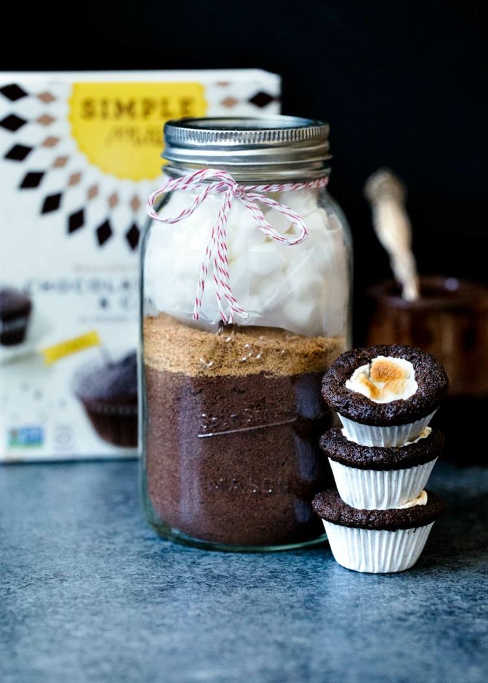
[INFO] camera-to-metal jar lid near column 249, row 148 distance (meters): 0.603
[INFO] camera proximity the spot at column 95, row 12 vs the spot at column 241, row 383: spot at column 241, row 383
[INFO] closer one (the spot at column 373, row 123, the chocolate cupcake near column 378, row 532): chocolate cupcake near column 378, row 532
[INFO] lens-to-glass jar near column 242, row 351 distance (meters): 0.610
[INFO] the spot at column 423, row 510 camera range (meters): 0.601
